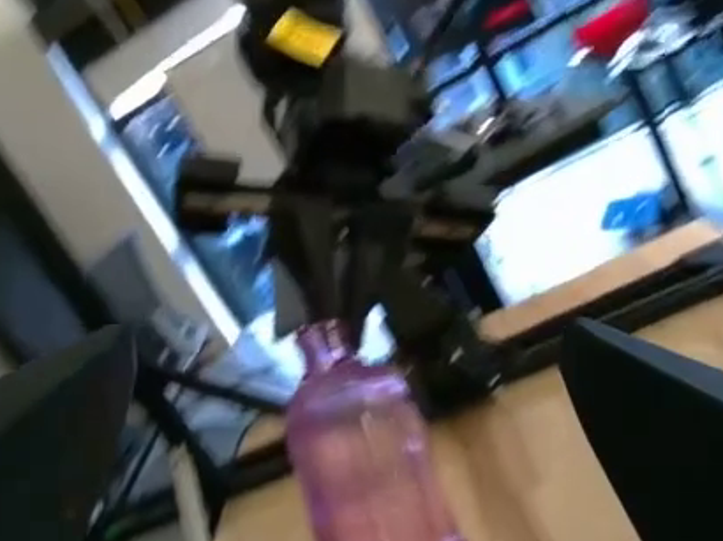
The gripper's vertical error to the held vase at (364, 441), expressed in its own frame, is 10 centimetres down.
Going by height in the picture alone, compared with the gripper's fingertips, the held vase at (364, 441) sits lower.
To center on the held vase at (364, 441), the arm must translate right.
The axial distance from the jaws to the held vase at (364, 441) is 10 centimetres.
